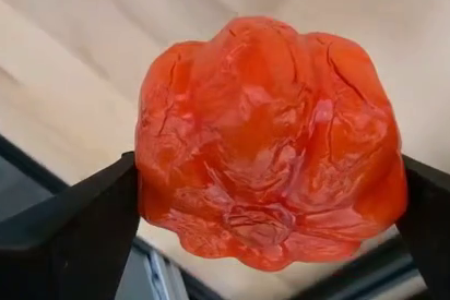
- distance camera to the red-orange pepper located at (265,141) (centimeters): 8
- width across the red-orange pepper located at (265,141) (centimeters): 6
